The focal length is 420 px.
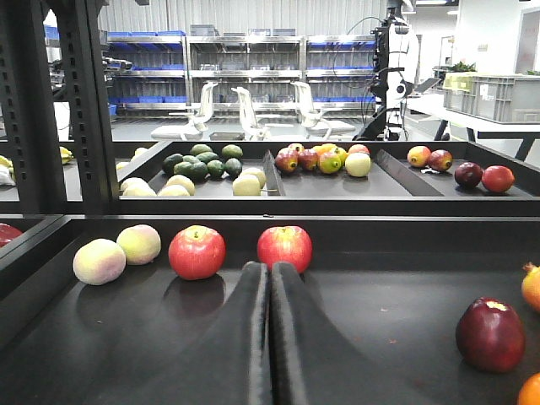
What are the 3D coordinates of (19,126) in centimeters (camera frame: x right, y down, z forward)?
(-49.0, -12.5, 83.2)

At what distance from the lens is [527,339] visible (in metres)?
0.578

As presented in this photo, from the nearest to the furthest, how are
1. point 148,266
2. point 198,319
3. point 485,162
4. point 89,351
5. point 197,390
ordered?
1. point 197,390
2. point 89,351
3. point 198,319
4. point 148,266
5. point 485,162

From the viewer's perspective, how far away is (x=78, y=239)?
2.692 ft

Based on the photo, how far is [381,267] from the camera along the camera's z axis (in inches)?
31.20

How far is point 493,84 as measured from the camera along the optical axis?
2101 millimetres

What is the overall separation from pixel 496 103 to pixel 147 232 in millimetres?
1914

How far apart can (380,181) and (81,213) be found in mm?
888

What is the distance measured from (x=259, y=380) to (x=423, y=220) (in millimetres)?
829

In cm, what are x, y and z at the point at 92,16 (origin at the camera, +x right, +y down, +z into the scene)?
(-33.7, -33.4, 81.0)

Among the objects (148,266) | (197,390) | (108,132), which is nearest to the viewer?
(197,390)

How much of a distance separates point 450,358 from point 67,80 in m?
0.789

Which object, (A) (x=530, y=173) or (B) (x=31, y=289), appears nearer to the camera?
(B) (x=31, y=289)

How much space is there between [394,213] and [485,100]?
156.2 centimetres

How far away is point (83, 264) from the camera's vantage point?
2.261 ft

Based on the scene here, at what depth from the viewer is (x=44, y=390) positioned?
0.494 metres

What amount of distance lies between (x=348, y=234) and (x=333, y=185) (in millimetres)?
478

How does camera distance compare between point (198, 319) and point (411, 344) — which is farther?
point (198, 319)

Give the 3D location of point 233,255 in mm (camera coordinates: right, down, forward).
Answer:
(-70, 132, 839)

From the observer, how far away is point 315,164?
1.451m

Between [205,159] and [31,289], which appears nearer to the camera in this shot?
[31,289]

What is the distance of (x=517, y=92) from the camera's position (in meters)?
1.939

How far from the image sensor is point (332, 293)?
0.704m
